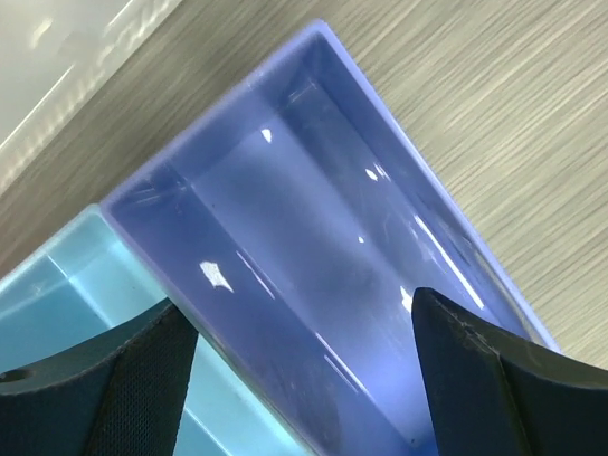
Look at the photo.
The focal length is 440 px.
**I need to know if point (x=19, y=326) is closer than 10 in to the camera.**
Yes

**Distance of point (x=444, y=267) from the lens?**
7.2 in

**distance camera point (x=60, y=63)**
7.1 in

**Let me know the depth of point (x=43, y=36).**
7.0 in

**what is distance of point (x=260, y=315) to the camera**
6.7 in

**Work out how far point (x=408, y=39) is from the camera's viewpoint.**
6.6 in

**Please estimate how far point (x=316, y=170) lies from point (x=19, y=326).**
5.6 in

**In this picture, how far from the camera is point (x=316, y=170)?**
7.0 in

